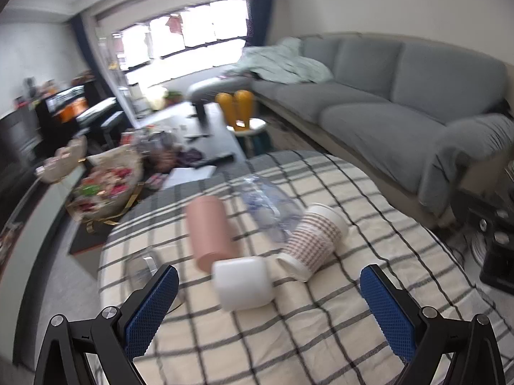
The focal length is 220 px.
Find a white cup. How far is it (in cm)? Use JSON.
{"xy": [244, 284], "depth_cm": 23.8}
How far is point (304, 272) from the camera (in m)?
0.266
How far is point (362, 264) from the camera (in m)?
0.295
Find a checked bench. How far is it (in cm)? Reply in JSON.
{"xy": [308, 355], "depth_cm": 21.0}
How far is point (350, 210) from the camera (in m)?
0.381
